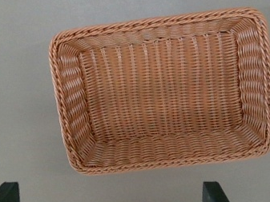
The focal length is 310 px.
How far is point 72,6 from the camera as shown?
53.1 centimetres

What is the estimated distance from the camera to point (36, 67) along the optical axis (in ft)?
1.83

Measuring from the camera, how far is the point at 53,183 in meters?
0.61

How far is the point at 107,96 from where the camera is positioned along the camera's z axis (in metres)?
0.56

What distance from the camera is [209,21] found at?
1.618ft

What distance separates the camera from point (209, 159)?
1.697ft

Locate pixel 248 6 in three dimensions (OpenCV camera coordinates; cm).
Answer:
(19.6, -16.4, 52.4)

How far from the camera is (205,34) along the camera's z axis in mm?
536

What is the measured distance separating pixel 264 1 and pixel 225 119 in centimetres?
21.9

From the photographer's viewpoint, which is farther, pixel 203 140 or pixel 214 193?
pixel 203 140

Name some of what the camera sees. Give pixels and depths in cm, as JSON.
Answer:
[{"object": "brown basket", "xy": [64, 109], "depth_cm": 50.0}]

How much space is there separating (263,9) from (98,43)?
0.29 metres

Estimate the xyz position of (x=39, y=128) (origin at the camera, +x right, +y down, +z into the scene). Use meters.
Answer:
(-0.179, 0.050, 0.587)

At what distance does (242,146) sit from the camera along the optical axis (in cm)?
52.9

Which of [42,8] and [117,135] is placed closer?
[42,8]

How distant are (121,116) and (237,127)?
211 millimetres

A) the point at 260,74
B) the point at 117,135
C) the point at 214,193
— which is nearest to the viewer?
the point at 214,193

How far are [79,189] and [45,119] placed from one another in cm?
15.2
